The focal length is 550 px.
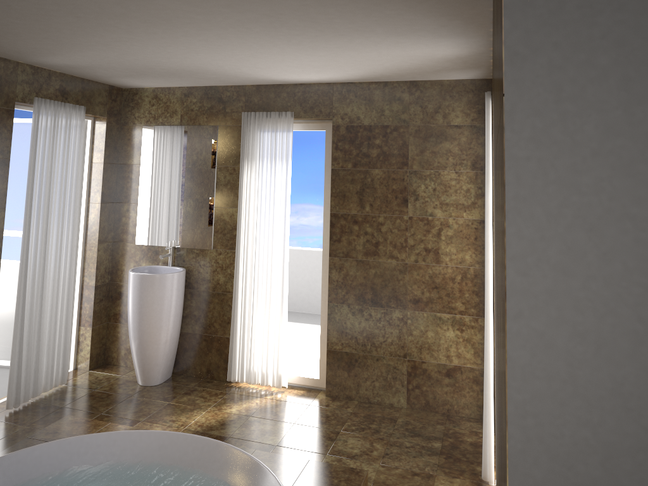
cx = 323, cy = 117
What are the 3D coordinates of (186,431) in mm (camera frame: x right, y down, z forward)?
(-913, 2096, 3643)

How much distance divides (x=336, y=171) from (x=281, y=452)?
199cm

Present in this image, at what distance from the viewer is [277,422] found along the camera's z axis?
3.82 metres

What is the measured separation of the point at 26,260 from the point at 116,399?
1.25 meters

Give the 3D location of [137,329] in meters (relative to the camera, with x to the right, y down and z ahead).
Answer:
(-1.49, 1.69, 4.37)

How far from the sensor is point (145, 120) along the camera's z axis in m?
5.06

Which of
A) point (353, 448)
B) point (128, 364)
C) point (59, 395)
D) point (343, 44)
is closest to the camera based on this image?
point (343, 44)

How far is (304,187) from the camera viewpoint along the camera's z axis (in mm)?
19405

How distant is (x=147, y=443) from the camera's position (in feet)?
10.3

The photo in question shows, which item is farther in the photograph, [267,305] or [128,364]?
[128,364]

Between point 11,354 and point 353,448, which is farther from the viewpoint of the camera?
point 11,354

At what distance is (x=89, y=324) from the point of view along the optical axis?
4.76 metres

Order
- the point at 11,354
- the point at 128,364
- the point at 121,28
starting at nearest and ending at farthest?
the point at 121,28 → the point at 11,354 → the point at 128,364

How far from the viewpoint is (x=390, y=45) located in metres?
3.25

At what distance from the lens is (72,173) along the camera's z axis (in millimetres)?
4484

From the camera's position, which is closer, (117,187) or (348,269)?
(348,269)

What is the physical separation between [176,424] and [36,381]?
1.20 meters

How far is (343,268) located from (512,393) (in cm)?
403

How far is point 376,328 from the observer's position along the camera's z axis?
4239 millimetres

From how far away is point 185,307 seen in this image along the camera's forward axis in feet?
15.5

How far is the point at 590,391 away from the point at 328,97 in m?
4.15

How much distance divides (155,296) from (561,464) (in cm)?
437

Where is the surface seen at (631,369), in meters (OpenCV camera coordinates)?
(0.25, 0.20, 0.44)
